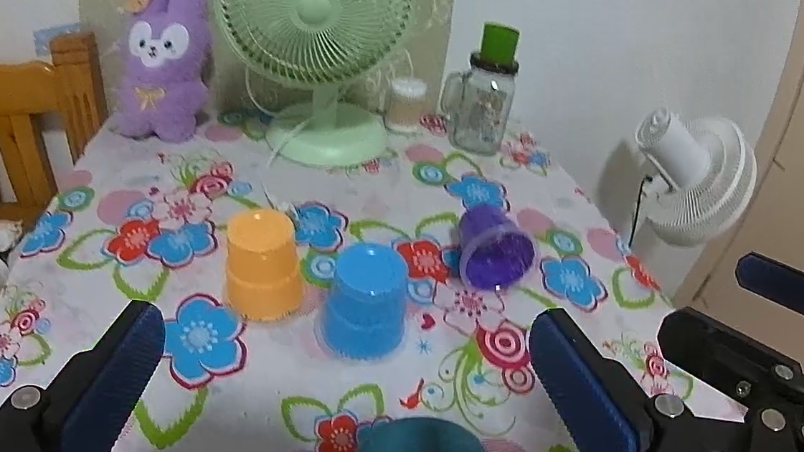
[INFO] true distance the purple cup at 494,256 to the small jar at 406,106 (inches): 11.7
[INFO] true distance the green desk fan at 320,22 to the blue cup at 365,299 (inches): 11.0
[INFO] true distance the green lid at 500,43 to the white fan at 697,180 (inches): 20.2
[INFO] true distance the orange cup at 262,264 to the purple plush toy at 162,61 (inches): 14.3
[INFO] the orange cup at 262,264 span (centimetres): 9.3
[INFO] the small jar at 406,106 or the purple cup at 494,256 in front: purple cup
